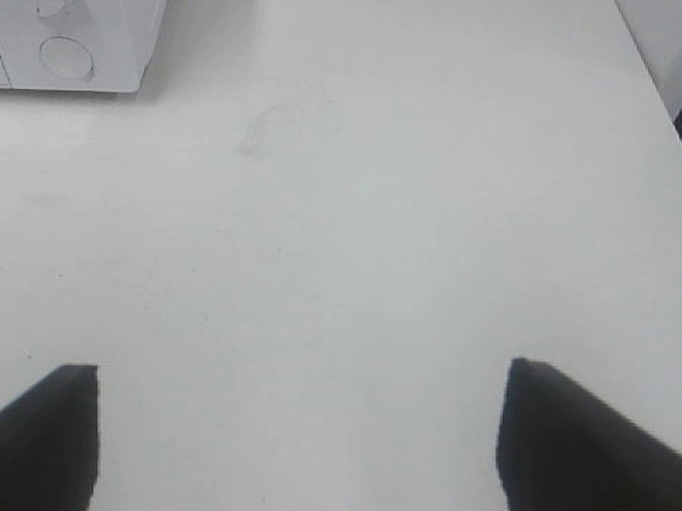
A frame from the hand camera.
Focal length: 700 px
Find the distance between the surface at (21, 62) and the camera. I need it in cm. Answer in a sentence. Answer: The camera sees the surface at (21, 62) at a depth of 47 centimetres.
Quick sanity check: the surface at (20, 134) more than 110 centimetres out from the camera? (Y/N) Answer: N
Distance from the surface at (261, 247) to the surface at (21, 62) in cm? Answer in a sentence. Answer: The vector from the surface at (21, 62) to the surface at (261, 247) has a length of 22 centimetres.
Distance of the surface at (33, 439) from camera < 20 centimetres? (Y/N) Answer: Y
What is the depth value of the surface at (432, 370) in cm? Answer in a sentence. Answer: Relative to the camera, the surface at (432, 370) sits at a depth of 39 centimetres.
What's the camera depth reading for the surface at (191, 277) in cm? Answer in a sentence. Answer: The photo places the surface at (191, 277) at a depth of 42 centimetres.
